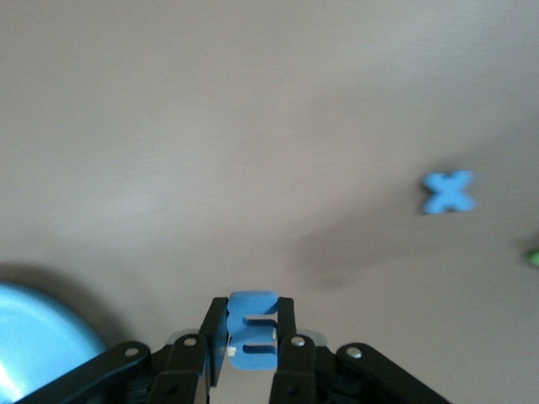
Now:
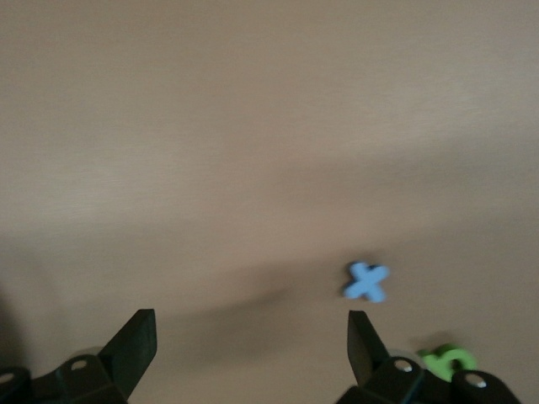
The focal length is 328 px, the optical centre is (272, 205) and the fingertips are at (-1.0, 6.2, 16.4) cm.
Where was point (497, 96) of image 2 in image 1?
out of view
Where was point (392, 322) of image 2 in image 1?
[489, 228]
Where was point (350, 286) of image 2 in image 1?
[430, 201]
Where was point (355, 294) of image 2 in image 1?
[439, 207]
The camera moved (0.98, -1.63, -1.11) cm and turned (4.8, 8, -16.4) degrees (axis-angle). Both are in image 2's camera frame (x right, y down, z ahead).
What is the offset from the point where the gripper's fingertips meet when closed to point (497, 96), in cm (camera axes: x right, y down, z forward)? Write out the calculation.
Match in image 1: out of view, so can't triangulate
Depth by eye ≈ 20.8 cm
Right of the camera ≈ 14.5 cm
Down from the camera ≈ -7.0 cm
Offset = (right, down, depth) - fingertips = (14.5, -7.0, 20.8) - (-1.0, 6.2, 16.4) = (15.5, -13.2, 4.4) cm
Would the fingertips close on that exact spot? no
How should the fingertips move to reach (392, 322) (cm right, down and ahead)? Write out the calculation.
Match in image 1: (489, 228)
Lens distortion: small
Corrected for the turn = (489, 228) rotated by (-4.8, -8, 16.4) degrees = (414, 304)
Shift in x = 414 - 392 = 22 px
Pixels from centre = 414 - 272 = 142 px
Depth = (focal length * move right - pixels from centre * move ahead) / shift = (328 * 0.98 - 142 * (-1.11)) / 22 = (321.44 - (-157.62)) / 22 = 479.06 / 22 = 21.8 cm
Right of the camera ≈ 8.1 cm
Down from the camera ≈ 7.9 cm
Offset = (right, down, depth) - fingertips = (8.1, 7.9, 21.8) - (-1.0, 6.2, 16.4) = (9.1, 1.7, 5.4) cm
Would the fingertips close on that exact spot? no
